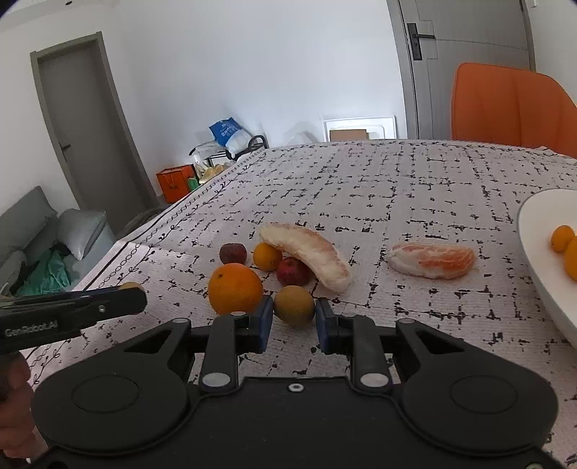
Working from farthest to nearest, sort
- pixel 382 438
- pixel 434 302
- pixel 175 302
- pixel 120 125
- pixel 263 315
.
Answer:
pixel 120 125, pixel 175 302, pixel 434 302, pixel 263 315, pixel 382 438

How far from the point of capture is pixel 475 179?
0.268 meters

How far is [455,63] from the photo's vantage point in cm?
107.9

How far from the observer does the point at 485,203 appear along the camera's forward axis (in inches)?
9.10

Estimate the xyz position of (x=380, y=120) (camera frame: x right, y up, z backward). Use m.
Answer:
(0.516, 0.720, -1.482)

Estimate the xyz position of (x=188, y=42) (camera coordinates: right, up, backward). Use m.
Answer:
(-0.854, 1.545, -1.579)

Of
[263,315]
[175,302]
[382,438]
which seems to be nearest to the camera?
[382,438]

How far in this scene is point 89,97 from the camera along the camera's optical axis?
169.8 centimetres

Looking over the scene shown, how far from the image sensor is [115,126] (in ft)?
6.600

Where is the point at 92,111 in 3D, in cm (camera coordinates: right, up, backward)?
(-191.1, 119.0, -177.4)

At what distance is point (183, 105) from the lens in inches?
76.96

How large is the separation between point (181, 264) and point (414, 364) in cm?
25.0

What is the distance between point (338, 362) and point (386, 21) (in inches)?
66.46

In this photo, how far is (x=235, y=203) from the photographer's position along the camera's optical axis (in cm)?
35.2

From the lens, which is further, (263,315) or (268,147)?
(268,147)

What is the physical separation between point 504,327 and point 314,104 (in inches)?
68.93

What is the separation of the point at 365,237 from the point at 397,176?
126mm

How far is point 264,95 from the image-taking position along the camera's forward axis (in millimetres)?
1691

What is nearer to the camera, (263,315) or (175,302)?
(263,315)

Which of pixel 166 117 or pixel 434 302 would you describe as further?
pixel 166 117

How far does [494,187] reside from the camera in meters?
0.250

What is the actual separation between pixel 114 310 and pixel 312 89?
68.69 inches

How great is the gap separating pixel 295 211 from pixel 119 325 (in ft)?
0.704
